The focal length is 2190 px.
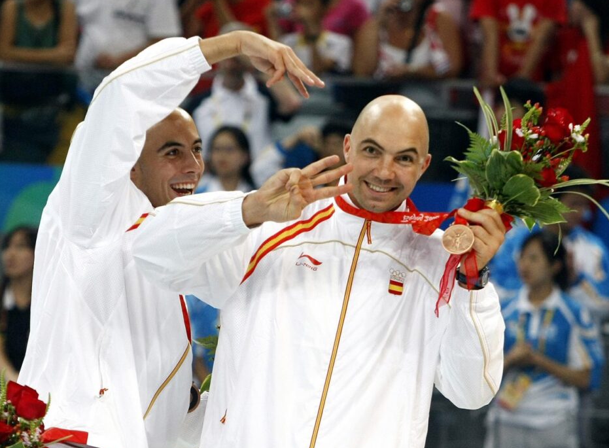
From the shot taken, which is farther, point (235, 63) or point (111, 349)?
point (235, 63)

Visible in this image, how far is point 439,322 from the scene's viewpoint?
850 centimetres

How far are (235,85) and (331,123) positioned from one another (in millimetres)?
1033

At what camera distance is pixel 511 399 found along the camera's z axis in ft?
50.6

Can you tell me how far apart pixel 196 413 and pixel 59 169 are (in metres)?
8.45

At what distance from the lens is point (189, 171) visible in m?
9.84

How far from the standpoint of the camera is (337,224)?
347 inches

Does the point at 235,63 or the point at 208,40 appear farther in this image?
the point at 235,63

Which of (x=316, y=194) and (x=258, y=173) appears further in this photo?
(x=258, y=173)

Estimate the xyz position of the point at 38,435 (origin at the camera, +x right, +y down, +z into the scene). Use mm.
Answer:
(-967, 770, 7965)

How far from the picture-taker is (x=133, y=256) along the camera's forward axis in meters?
8.49

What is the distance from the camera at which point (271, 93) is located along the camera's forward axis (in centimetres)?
1850

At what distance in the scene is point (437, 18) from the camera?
19.3 metres

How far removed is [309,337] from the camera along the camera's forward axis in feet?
27.8

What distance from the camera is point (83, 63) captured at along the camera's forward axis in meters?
19.4

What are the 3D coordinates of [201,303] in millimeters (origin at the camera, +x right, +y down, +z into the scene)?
(-719, 554, 15365)

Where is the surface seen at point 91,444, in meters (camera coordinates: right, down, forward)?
(-0.81, 0.84, 8.40)

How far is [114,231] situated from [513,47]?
36.9 ft

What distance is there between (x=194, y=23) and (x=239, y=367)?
11.8m

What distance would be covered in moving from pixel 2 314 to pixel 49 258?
729 centimetres

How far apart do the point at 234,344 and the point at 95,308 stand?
583 millimetres
